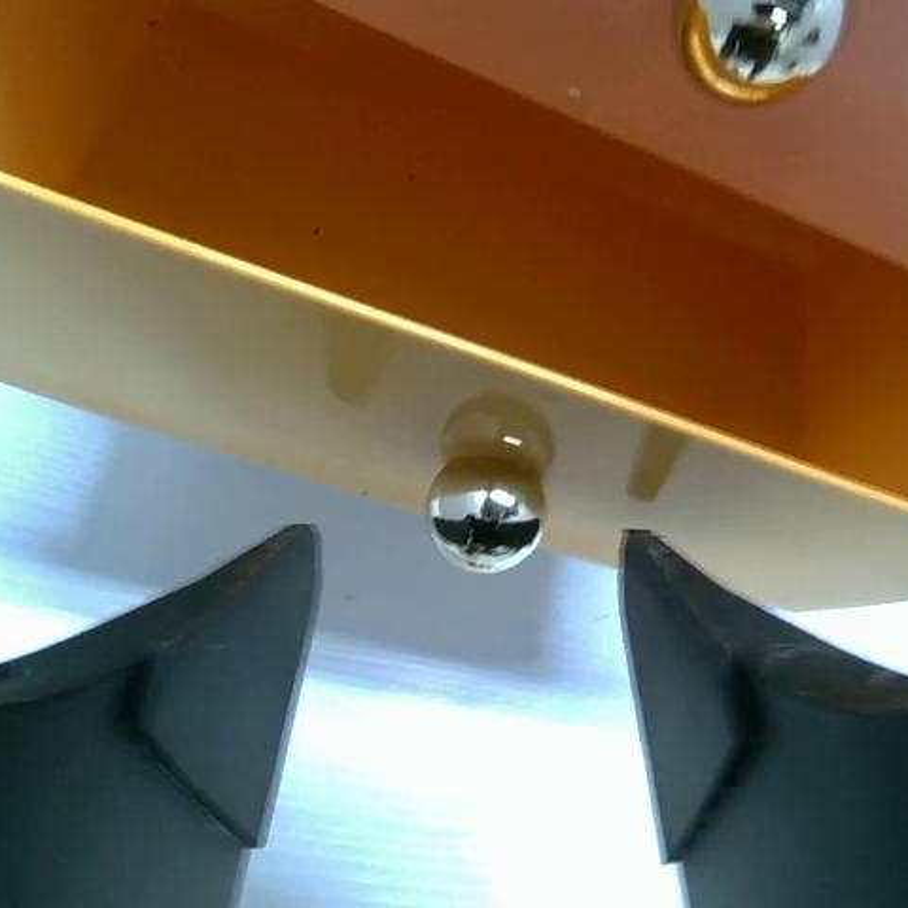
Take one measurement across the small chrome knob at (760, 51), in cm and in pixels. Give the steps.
True span ≈ 1.9 cm
Endpoints: (685, 51), (835, 51)
Span in pixels = 835 - 685 = 150 px
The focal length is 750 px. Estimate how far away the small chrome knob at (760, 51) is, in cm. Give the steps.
Distance from the camera = focal length × true span / span in pixels = 750 × 1.9 / 150 = 9.5 cm
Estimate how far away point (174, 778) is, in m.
0.086
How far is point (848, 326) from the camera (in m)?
0.216
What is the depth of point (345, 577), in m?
0.265
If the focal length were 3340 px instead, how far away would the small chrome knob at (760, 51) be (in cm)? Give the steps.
Distance from the camera = focal length × true span / span in pixels = 3340 × 1.9 / 150 = 42.3 cm
